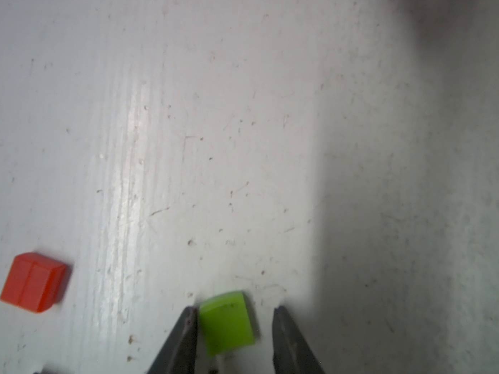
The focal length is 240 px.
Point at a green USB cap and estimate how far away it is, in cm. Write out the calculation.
Position in the image: (224, 318)
Edges: (201, 329), (248, 316)
Span in pixels = sqrt((248 - 201)^2 + (329 - 316)^2) = 49 px
Real span ≈ 1.9 cm
Depth = focal length * real span / span in pixels = 240 * 1.9 / 49 = 9.3 cm
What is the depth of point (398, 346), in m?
0.10
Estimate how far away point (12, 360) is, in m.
0.10
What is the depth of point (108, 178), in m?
0.10
